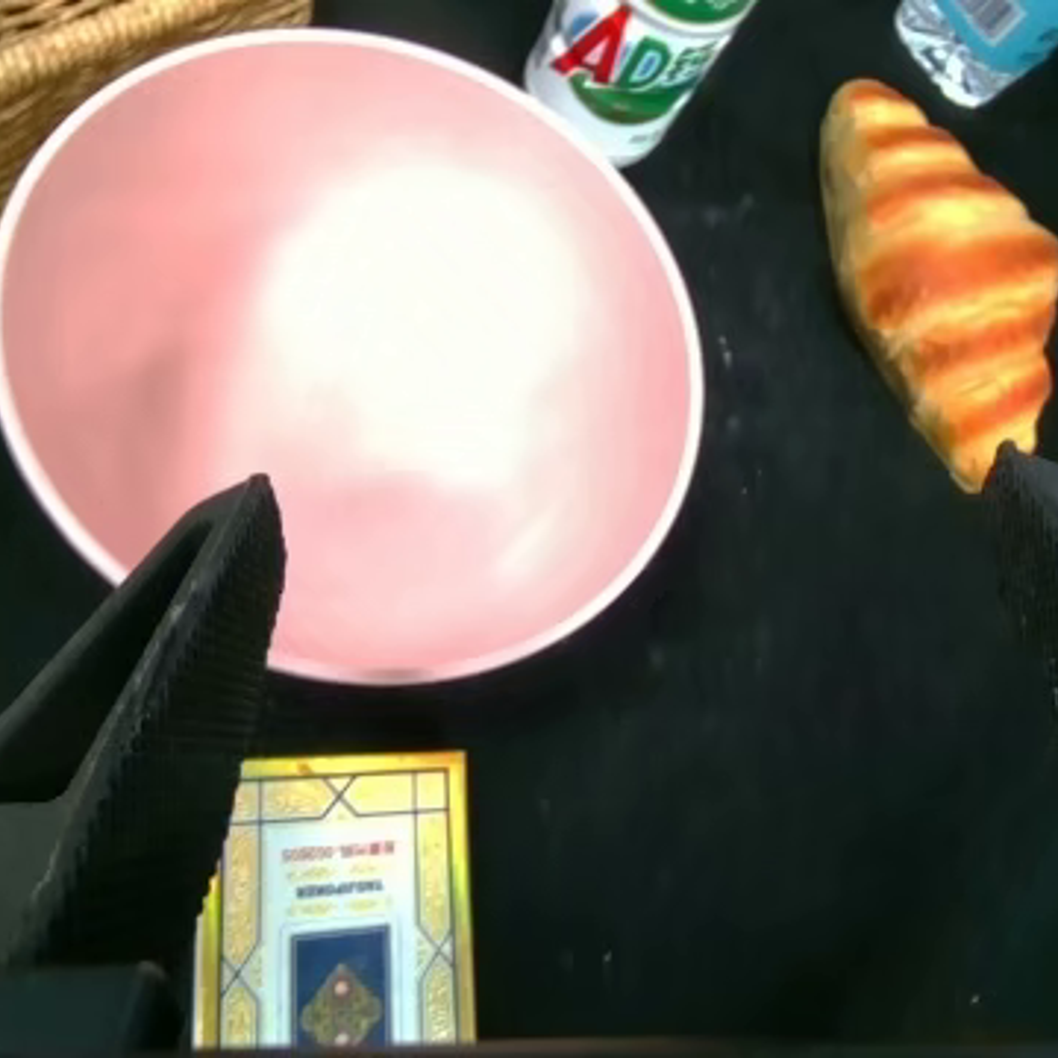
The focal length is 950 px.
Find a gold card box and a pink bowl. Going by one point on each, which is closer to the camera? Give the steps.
Gold card box: pixel (333, 956), depth: about 20.9 cm
Pink bowl: pixel (333, 283), depth: about 25.7 cm
Comparison: 20.9 < 25.7
Closer: gold card box
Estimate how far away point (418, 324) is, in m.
0.264
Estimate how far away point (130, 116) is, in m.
0.199
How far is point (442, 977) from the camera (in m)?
0.214
